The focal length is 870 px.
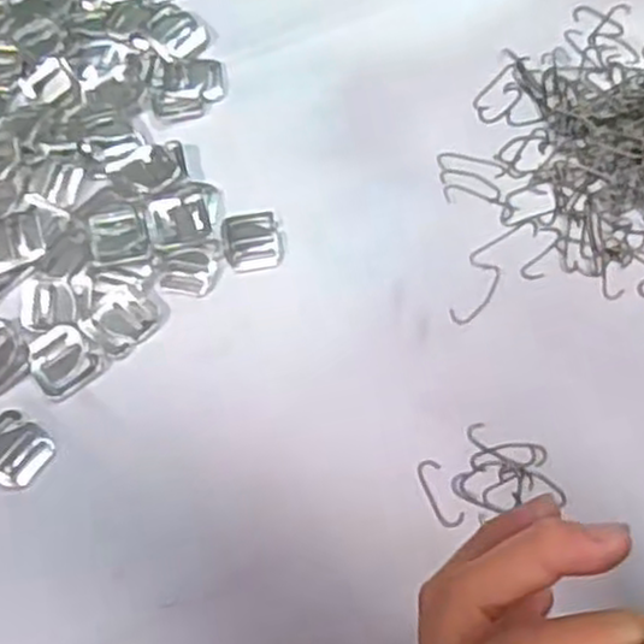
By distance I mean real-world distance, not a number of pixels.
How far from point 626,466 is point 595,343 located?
2.61 inches

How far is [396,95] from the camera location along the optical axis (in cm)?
52.2

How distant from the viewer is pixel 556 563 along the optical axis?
225 mm

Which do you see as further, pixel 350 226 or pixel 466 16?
pixel 466 16

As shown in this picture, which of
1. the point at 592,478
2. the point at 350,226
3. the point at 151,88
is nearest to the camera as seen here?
the point at 592,478

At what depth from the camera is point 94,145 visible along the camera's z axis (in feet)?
1.66

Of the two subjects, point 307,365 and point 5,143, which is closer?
point 307,365

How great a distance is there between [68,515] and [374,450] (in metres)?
0.14

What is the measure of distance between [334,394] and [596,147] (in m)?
0.21

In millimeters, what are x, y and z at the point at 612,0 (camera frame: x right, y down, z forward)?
(187, -208, 553)

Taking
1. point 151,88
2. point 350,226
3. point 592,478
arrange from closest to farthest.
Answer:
1. point 592,478
2. point 350,226
3. point 151,88

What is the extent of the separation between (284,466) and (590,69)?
30.7cm

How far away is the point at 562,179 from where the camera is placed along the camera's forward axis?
0.48 meters

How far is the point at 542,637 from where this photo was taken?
210 mm

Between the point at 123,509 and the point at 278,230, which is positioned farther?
the point at 278,230

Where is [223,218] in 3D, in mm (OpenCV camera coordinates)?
(-54, -57, 485)

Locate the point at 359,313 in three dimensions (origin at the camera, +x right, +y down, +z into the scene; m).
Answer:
(0.020, -0.004, 0.454)

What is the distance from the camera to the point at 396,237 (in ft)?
1.55

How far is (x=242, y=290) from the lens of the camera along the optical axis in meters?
0.47

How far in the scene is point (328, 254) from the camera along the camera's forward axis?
47.2cm

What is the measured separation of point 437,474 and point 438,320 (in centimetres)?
8.3

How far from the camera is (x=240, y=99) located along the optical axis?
1.729 ft

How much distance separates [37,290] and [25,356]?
0.04 meters
